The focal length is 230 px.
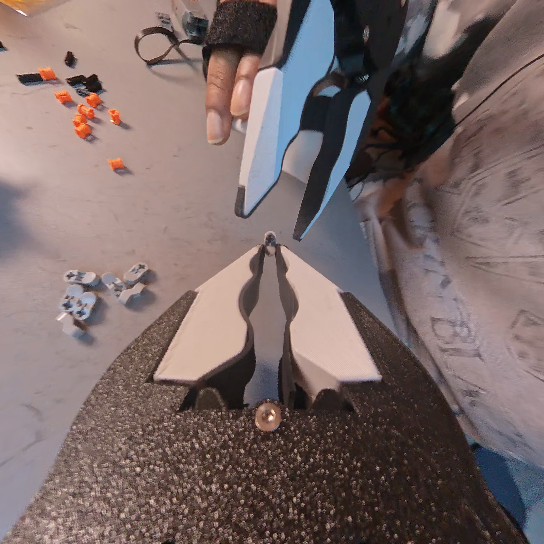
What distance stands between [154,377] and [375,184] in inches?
14.69

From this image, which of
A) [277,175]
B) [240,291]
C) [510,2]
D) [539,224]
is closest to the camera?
[240,291]

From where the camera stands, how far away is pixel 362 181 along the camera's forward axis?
1.135ft

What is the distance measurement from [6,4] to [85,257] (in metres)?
0.251

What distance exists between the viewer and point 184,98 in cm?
23.3

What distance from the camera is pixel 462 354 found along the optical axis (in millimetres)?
180

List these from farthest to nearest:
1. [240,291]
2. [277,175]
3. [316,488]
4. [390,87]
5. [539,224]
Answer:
[390,87] > [539,224] > [277,175] > [240,291] > [316,488]

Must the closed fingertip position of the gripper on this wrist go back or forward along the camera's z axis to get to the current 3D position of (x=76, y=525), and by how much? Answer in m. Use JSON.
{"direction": "back", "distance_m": 0.115}

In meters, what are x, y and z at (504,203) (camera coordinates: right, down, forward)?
(0.168, -0.050, 0.165)

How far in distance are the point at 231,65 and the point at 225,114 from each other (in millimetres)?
22

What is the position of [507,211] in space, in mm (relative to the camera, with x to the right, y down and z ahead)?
(168, -43, 163)

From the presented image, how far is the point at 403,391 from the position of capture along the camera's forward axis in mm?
61

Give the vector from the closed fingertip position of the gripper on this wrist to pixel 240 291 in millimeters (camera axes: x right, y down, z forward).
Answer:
(-13, 23, -57)

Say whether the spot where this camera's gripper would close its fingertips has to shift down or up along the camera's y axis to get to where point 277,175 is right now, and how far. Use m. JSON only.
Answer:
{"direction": "up", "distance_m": 0.036}

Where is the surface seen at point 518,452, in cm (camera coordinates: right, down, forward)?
(19.0, 13.9, 17.6)

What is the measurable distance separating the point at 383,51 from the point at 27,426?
0.275 meters

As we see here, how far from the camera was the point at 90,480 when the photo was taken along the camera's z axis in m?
0.043

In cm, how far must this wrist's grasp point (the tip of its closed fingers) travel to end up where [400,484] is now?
12.5

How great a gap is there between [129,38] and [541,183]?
0.382m

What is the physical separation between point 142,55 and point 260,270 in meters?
0.273

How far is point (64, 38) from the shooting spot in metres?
0.205

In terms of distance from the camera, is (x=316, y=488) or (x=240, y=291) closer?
(x=316, y=488)

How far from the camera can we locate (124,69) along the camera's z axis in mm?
217

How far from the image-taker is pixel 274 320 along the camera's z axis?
175 millimetres

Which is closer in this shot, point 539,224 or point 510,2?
point 539,224

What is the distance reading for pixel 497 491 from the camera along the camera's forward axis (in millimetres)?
326

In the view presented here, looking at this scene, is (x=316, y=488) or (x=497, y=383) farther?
(x=497, y=383)
